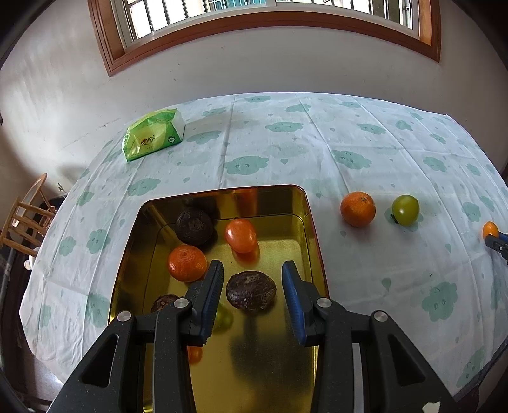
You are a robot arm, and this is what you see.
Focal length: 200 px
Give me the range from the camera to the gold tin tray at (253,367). Depth: 0.130 meters.
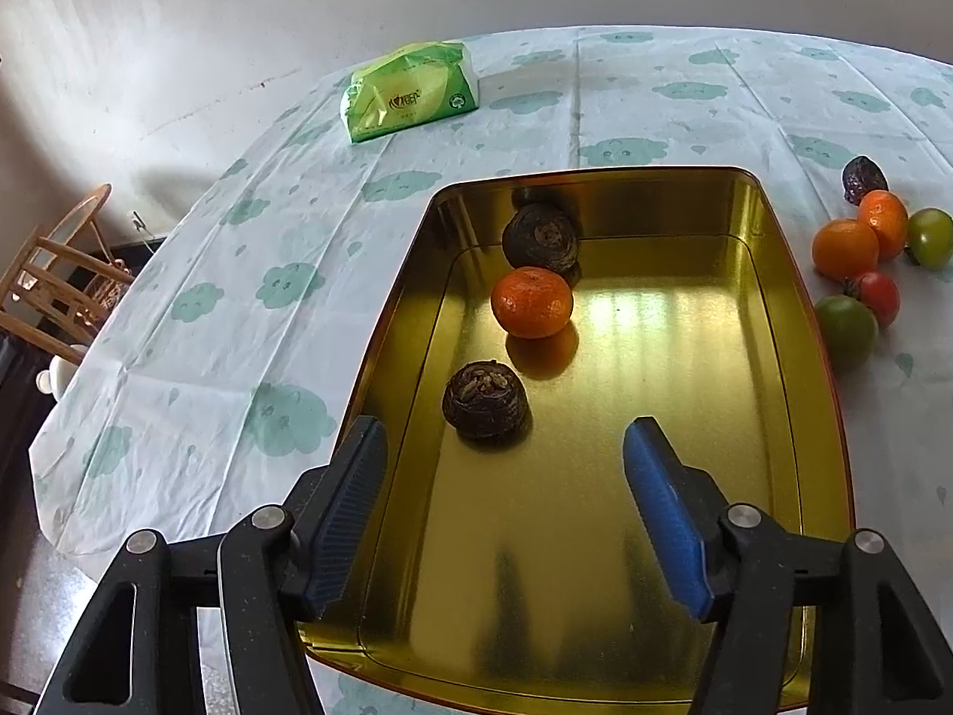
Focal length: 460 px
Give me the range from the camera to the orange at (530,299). Depth: 0.211 meters.
